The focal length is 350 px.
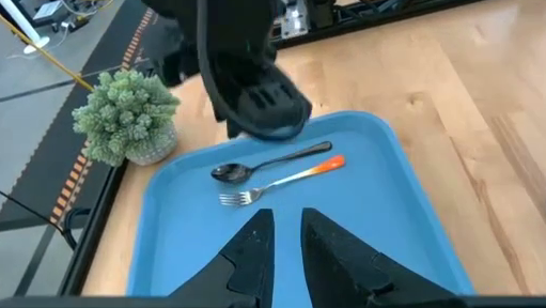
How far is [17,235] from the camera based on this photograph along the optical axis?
1758 mm

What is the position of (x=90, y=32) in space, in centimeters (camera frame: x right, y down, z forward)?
(-178.9, -118.6, 332.9)

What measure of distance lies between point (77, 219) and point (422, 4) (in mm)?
1495

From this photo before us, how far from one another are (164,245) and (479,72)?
0.499 m

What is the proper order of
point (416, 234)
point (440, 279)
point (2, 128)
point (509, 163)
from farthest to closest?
point (2, 128) → point (509, 163) → point (416, 234) → point (440, 279)

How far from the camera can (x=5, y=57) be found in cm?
353.2

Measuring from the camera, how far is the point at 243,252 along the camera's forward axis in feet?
0.242

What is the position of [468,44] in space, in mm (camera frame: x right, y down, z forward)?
(301, -169, 556)

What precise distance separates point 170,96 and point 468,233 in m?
0.424

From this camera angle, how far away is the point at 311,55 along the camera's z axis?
0.649m

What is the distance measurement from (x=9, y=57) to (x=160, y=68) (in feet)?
14.195

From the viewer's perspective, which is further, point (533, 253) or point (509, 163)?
point (509, 163)

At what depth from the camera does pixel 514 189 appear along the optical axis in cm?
37.8

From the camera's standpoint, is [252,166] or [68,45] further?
[68,45]

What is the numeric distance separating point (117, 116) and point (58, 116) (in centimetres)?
240.0

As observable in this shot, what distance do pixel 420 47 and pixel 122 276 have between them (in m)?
0.564

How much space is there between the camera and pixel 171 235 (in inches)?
17.59

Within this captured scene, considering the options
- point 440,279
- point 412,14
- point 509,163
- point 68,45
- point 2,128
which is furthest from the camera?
point 68,45

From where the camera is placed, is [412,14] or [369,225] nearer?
[369,225]

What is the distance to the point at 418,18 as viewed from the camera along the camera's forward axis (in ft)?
2.090

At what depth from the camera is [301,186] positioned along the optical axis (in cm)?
44.9

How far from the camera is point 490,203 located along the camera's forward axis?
374mm

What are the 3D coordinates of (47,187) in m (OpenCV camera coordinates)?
(-1.304, 0.194, 1.916)
